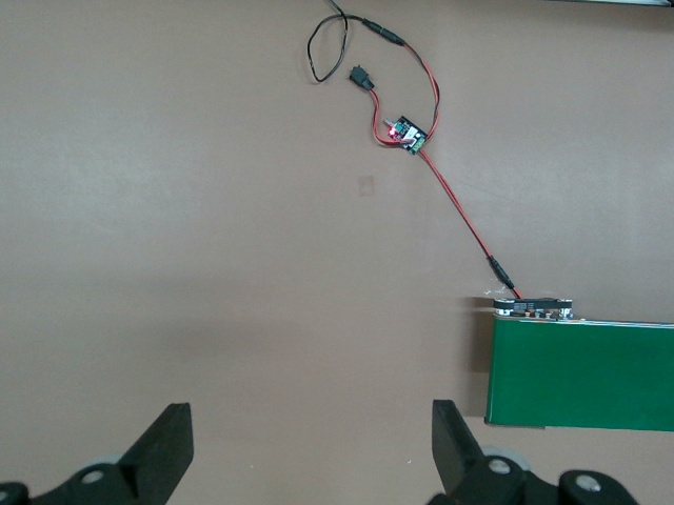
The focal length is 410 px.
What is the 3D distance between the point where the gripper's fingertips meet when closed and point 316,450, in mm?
535

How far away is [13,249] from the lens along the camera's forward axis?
61.1 cm

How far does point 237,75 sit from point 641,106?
0.59 meters

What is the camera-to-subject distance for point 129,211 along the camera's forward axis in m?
0.61

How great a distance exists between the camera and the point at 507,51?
589 millimetres

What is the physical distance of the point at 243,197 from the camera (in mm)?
606

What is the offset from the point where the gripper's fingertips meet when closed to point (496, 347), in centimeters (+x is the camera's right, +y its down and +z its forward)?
(22.5, 6.3, 39.5)

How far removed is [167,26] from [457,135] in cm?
44.9

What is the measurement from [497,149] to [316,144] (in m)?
0.27

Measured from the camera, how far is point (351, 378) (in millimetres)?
630

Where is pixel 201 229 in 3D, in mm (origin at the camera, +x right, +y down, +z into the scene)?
(-208, -41, 610)

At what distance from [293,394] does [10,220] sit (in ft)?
1.64

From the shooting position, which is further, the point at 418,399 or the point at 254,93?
the point at 418,399

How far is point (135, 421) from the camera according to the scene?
2.081ft

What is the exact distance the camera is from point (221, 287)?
0.62 m

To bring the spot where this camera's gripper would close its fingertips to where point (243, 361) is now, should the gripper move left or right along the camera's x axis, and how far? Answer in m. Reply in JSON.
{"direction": "left", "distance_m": 0.138}

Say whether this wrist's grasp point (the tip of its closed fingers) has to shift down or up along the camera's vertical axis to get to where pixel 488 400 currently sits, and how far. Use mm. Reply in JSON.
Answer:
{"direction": "down", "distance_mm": 139}

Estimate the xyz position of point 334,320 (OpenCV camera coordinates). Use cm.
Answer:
(-0.9, 9.6, 62.2)

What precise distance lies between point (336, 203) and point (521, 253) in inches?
11.38

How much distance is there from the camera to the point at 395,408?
634 mm

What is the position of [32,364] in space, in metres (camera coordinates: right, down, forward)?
(-0.477, 0.166, 0.626)

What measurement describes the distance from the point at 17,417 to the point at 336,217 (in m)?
0.59

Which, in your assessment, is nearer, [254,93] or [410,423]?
[254,93]

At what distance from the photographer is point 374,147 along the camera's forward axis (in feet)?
1.97
